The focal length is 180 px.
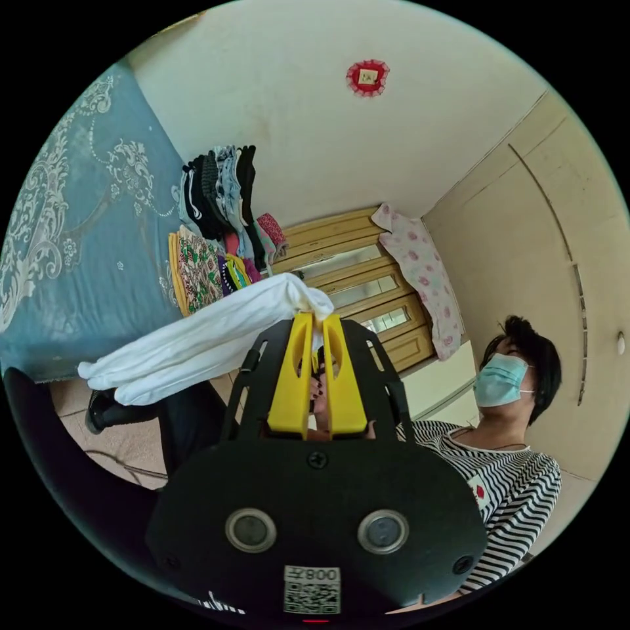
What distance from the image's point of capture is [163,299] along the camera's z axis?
0.613 metres

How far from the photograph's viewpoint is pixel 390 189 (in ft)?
7.017

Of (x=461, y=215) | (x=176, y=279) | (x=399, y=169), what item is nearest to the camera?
(x=176, y=279)

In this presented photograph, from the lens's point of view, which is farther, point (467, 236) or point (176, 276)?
point (467, 236)

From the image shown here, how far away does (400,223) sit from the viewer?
251.6 cm

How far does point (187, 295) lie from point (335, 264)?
6.819 ft

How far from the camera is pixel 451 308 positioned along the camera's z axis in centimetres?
235.6

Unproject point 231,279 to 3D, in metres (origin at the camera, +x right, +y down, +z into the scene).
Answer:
(-0.575, -0.280, 1.145)

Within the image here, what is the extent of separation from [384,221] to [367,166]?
978 millimetres

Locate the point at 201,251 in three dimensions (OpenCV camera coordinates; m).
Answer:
(-0.713, -0.432, 0.964)

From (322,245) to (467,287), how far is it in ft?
8.092

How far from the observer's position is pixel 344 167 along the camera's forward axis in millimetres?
1600

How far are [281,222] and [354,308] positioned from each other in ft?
5.198

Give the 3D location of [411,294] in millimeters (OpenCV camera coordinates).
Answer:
(1404, -393, 2516)

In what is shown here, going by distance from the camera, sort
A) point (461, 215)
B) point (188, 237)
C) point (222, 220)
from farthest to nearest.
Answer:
point (461, 215), point (222, 220), point (188, 237)

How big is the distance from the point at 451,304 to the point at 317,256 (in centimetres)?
213.0

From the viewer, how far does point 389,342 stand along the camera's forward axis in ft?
7.759

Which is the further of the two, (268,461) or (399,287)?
(399,287)

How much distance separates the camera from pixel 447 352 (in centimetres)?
228.3

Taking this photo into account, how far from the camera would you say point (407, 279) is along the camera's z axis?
7.794 feet

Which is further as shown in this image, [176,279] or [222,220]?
[222,220]

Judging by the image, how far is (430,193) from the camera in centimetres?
234.2

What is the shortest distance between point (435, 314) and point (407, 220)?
1.594 metres
